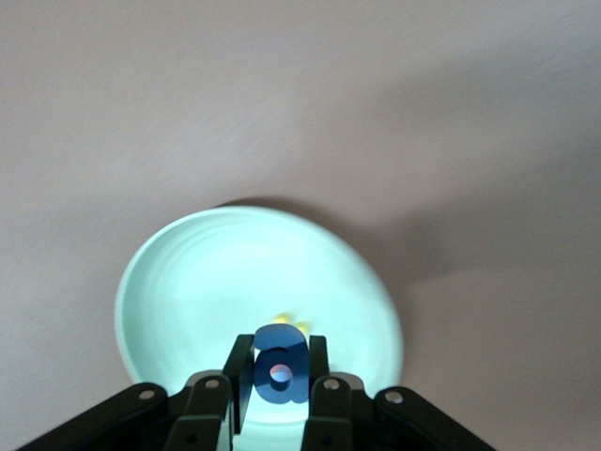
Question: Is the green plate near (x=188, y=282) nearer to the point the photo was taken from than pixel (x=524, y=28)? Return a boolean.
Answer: False

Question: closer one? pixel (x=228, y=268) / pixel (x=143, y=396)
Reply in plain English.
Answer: Pretty sure it's pixel (x=143, y=396).

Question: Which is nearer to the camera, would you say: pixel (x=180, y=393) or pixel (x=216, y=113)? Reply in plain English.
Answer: Pixel (x=180, y=393) is in front.

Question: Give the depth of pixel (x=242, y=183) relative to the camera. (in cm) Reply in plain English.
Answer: About 24.6 centimeters from the camera.

